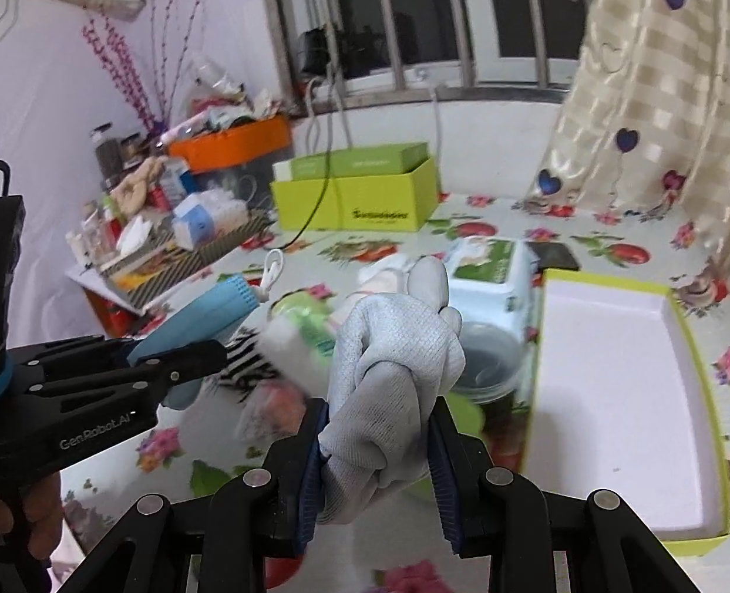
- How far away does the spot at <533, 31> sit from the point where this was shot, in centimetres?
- Looks like 44.5 centimetres.
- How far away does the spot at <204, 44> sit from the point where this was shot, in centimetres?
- Looks like 76.0 centimetres.
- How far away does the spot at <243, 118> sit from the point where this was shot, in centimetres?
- Looks like 67.3 centimetres.
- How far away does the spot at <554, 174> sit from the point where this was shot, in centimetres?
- Looks like 53.8 centimetres.
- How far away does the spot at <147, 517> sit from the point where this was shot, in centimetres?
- Looks like 5.6 centimetres.
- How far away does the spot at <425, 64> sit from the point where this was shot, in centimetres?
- Looks like 67.5 centimetres.
